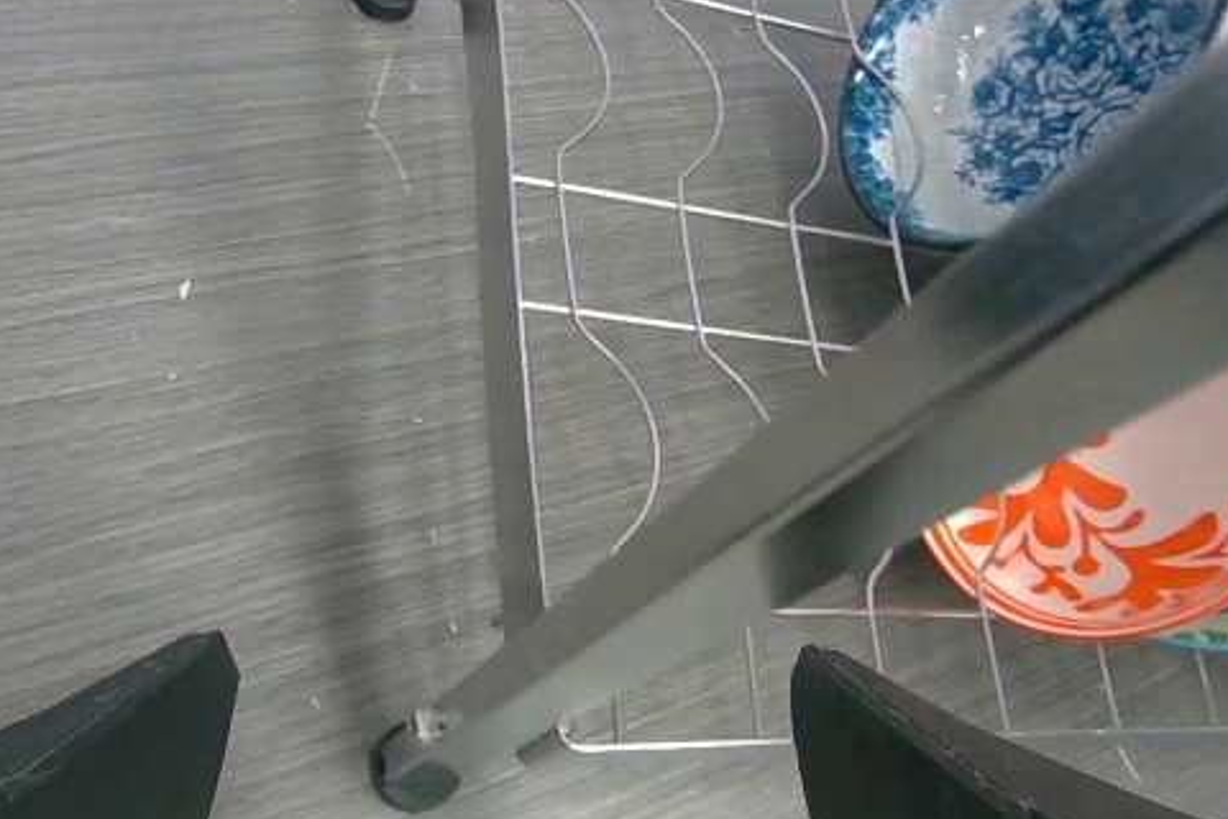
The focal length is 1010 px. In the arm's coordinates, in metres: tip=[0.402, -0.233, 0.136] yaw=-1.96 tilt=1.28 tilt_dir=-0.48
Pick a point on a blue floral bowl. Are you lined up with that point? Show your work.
Blue floral bowl: at (1022, 44)
Going straight down, the gripper lands at: (438, 727)
Offset right in the picture ≈ 0.188 m
Offset up in the picture ≈ 0.240 m
Picture right, in the arm's axes = (cos(yaw), sin(yaw)) = (cos(-1.96), sin(-1.96)) = (-0.379, -0.925)
Picture up, in the arm's axes = (-sin(yaw), cos(yaw)) = (0.925, -0.379)
Move = offset right × picture right + offset up × picture up = 0.188 × (-0.379, -0.925) + 0.240 × (0.925, -0.379) = (0.151, -0.265) m
New position = tip + move = (0.402, -0.233) + (0.151, -0.265) = (0.553, -0.498) m
Distance to move = √(0.151² + (-0.265)²) = 0.305 m
Lined up (within 0.02 m)? 0.305 ≥ 0.02, so no
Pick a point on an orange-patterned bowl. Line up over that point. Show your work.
Orange-patterned bowl: at (1157, 525)
Going straight down, the gripper lands at: (438, 727)
Offset right in the picture ≈ 0.206 m
Offset up in the picture ≈ 0.073 m
Picture right, in the arm's axes = (cos(yaw), sin(yaw)) = (cos(-1.96), sin(-1.96)) = (-0.379, -0.925)
Picture up, in the arm's axes = (-sin(yaw), cos(yaw)) = (0.925, -0.379)
Move = offset right × picture right + offset up × picture up = 0.206 × (-0.379, -0.925) + 0.073 × (0.925, -0.379) = (-0.011, -0.218) m
New position = tip + move = (0.402, -0.233) + (-0.011, -0.218) = (0.391, -0.451) m
Distance to move = √((-0.011)² + (-0.218)²) = 0.218 m
Lined up to begin with (within 0.02 m)? 0.218 ≥ 0.02, so no
